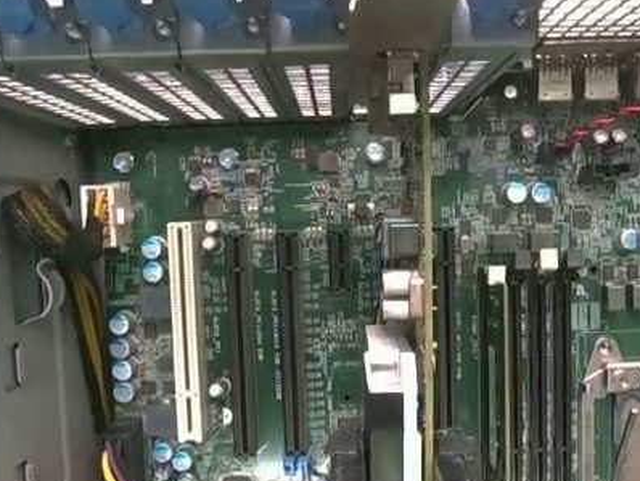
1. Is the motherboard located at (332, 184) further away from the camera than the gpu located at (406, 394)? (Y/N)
Y.
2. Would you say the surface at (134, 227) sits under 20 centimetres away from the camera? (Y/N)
N.
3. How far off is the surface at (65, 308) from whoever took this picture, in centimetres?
The depth is 23.8 centimetres.
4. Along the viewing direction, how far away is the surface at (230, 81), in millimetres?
177 millimetres.
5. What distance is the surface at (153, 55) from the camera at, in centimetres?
Around 14.8 centimetres.
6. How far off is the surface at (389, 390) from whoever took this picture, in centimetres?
The surface at (389, 390) sits about 12.9 centimetres away.
